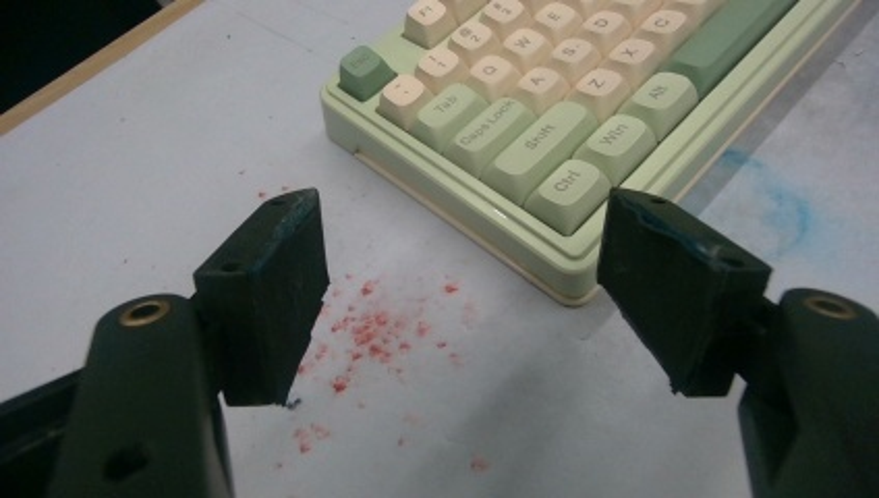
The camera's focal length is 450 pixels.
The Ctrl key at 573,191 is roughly 2 cm across.
